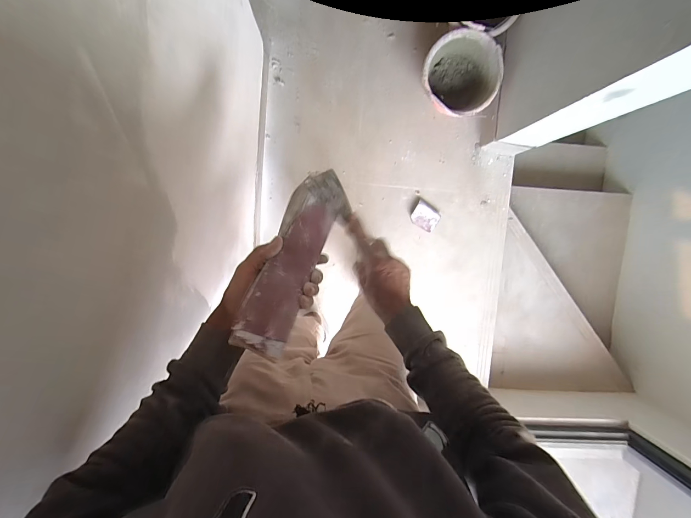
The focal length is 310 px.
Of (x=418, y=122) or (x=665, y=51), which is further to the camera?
(x=418, y=122)

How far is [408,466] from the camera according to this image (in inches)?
9.22

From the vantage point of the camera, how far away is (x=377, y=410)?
30.1cm

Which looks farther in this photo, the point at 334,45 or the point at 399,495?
the point at 334,45

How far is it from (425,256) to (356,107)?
60.7 centimetres

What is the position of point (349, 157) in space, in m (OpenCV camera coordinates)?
(0.017, -0.373, 1.148)

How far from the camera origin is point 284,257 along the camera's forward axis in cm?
39.7

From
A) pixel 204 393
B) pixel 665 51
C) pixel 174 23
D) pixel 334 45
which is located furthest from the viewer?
pixel 334 45

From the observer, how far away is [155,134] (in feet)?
1.37

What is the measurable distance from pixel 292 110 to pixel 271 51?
7.93 inches

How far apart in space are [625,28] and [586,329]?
1231 mm

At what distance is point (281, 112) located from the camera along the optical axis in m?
1.11

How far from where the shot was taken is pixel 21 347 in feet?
0.85

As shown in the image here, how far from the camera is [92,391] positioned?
1.104 ft

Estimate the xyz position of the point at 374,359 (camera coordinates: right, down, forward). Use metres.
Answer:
(0.045, 0.153, 0.477)

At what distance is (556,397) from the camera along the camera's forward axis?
1.50 meters

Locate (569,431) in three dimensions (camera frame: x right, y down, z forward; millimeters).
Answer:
(891, 684, 1240)

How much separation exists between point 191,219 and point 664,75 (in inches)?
39.66

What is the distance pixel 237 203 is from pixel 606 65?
88.8 centimetres

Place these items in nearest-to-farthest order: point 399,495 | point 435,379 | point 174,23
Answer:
1. point 399,495
2. point 435,379
3. point 174,23

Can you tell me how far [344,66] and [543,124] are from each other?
0.69 m

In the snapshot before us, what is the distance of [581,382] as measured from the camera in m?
1.48

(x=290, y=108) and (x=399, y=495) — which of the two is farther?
(x=290, y=108)
